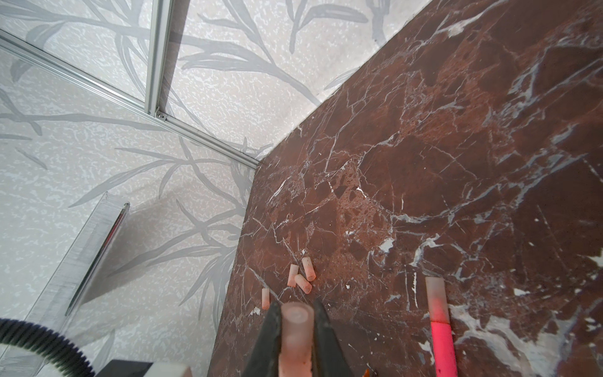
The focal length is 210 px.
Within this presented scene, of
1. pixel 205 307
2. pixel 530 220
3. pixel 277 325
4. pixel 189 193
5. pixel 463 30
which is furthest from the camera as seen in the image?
pixel 189 193

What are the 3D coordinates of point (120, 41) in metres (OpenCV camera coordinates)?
(-0.436, -0.352, 0.535)

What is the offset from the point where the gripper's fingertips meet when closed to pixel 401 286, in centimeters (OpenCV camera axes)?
(12.1, 5.1, 14.2)

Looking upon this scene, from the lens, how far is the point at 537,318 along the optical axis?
152mm

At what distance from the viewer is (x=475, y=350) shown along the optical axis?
0.563 feet

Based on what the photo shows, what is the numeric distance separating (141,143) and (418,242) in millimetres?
805

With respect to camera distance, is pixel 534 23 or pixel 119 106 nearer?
pixel 534 23

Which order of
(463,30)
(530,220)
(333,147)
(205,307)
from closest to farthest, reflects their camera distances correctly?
(530,220), (463,30), (333,147), (205,307)

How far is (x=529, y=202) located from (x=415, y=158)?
11.9 cm

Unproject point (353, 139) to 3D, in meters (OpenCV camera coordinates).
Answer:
(0.112, -0.089, 0.396)

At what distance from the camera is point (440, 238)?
8.70 inches

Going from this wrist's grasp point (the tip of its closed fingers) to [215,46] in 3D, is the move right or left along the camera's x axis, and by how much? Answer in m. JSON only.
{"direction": "left", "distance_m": 0.187}

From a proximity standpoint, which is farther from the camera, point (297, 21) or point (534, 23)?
point (297, 21)

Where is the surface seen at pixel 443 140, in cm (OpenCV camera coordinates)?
(18.0, -5.6, 25.4)

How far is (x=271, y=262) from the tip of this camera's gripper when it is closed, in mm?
413

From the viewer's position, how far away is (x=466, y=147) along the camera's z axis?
23.0 centimetres

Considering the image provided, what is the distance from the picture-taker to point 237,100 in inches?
25.38

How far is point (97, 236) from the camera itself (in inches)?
19.11

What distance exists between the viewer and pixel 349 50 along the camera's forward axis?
0.476 m

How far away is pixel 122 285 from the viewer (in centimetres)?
57.2

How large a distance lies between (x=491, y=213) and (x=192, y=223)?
29.16 inches

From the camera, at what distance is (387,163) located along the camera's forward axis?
0.312 meters

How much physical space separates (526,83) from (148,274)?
0.827 metres

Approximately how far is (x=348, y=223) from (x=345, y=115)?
0.227 metres

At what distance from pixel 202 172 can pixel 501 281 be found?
79.9cm

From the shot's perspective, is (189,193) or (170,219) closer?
(170,219)

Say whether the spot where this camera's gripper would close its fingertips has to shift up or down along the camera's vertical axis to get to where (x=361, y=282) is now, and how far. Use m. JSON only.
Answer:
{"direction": "down", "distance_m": 0.064}
